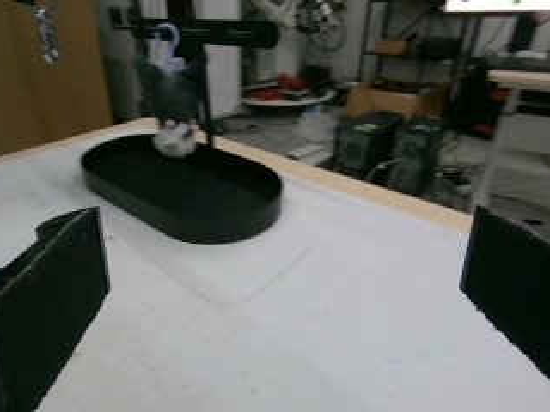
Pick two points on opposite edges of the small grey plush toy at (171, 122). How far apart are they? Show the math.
Actual size: about 10.5 cm
Endpoints: (165, 69), (175, 156)
Size in the image = sqrt((175 - 165)^2 + (156 - 69)^2) = 88 px
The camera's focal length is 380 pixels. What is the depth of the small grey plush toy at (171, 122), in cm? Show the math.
Distance = focal length * actual size / size in the image = 380 * 10.5 / 88 = 45.3 cm
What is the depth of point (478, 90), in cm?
240.2
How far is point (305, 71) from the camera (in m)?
3.310
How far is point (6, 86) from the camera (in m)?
1.756
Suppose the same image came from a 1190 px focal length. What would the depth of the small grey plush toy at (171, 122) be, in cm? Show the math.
Distance = focal length * actual size / size in the image = 1190 * 10.5 / 88 = 142.0 cm
